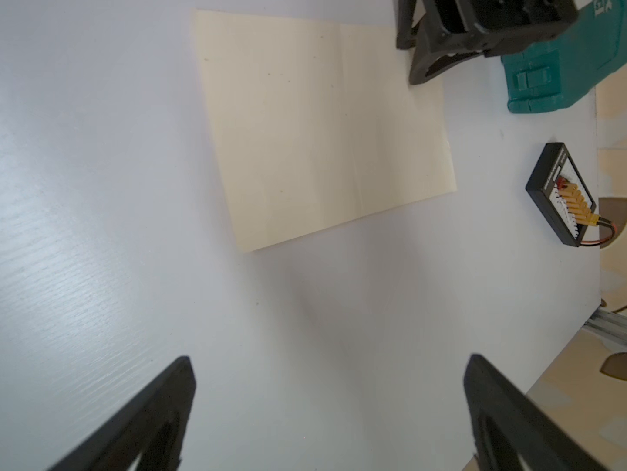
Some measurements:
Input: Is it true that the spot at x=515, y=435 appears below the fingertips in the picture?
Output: yes
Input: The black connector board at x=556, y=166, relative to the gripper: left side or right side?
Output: right
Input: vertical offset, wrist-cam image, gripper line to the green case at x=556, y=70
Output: 7.3 cm up
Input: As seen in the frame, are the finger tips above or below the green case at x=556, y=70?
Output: below
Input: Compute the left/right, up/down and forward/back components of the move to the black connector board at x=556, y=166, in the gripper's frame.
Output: 28.7 cm to the right, then 3.1 cm down, then 28.9 cm forward
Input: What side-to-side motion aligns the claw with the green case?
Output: 22.3 cm to the right
